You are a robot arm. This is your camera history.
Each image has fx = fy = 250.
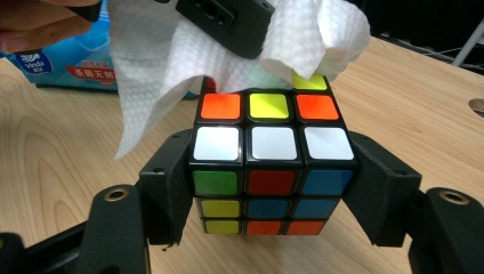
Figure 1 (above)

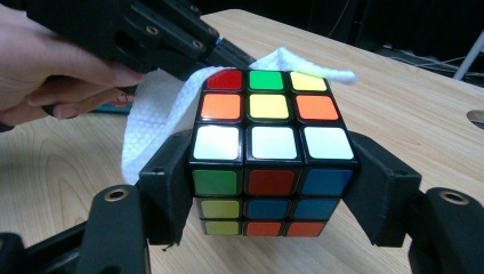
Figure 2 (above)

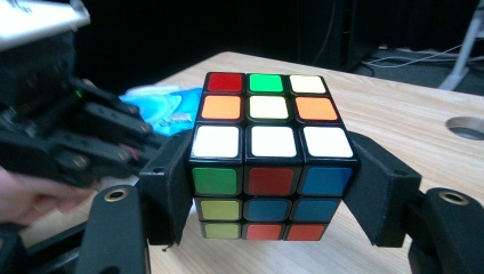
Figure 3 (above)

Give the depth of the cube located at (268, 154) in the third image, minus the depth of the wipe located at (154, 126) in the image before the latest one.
-2.9 inches

